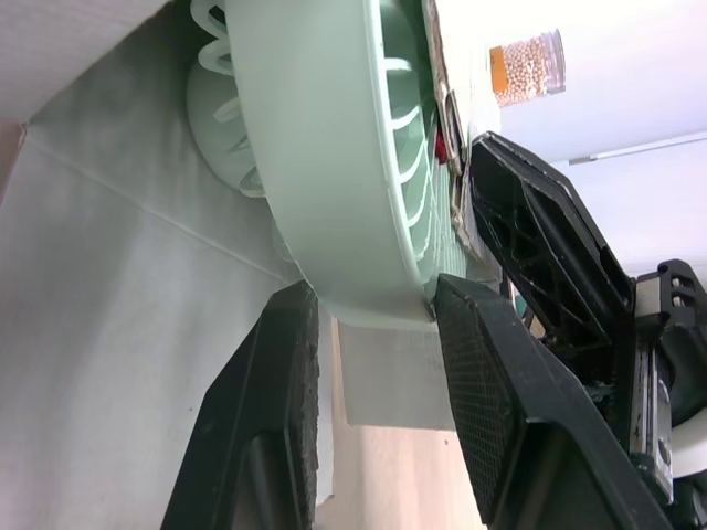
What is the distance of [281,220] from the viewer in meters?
0.077

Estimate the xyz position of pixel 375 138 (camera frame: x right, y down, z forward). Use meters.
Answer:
(0.003, -0.019, 0.066)

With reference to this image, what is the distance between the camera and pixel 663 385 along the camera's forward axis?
120mm

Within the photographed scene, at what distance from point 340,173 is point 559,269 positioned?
0.286 feet

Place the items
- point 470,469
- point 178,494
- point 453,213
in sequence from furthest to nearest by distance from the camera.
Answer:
point 453,213, point 470,469, point 178,494

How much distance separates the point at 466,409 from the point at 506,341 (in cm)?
1.7

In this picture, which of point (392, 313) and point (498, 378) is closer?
point (498, 378)

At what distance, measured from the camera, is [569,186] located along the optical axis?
0.130 meters

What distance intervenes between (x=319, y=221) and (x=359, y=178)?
1.0 centimetres

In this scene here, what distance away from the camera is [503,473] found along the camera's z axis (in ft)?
0.202

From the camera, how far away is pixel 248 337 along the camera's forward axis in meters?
0.072

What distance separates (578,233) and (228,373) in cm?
10.4

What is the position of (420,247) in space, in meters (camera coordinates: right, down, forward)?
(0.013, -0.004, 0.086)

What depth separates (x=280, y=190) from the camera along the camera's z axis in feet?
0.236

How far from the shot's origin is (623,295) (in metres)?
0.131

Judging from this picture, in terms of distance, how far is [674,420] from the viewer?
131 mm

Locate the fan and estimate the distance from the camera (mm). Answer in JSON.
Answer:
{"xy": [330, 166], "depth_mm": 68}

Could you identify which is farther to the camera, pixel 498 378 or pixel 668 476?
pixel 668 476
